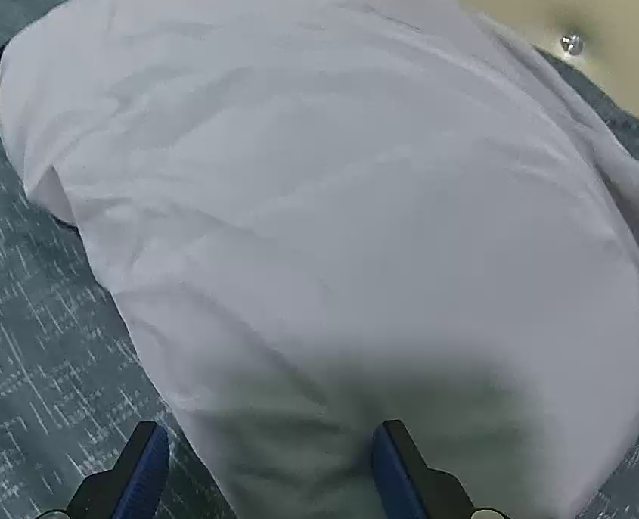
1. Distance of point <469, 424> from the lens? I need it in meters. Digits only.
0.124
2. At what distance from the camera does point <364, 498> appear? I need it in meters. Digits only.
0.112
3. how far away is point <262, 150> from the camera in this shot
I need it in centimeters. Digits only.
15.0
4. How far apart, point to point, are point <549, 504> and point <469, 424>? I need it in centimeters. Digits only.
3.6
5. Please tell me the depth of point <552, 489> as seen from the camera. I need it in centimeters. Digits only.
11.4
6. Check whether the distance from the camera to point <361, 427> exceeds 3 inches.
yep
